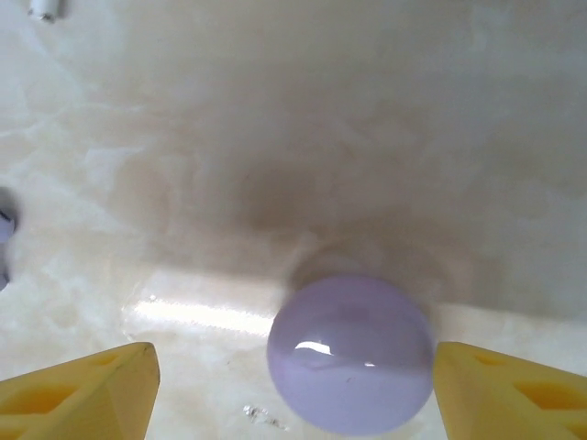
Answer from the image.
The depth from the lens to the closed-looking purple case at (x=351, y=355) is 0.10 meters.
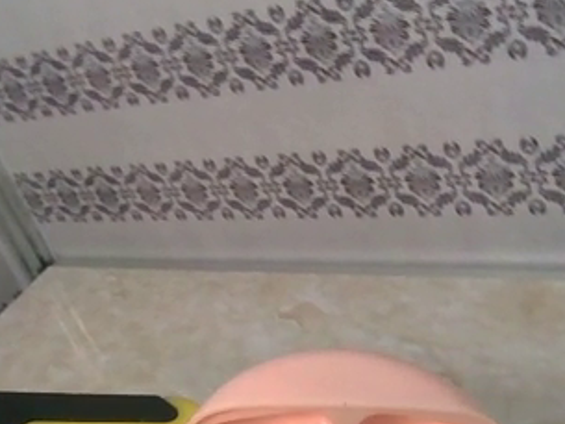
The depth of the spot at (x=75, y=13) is 0.68 meters.
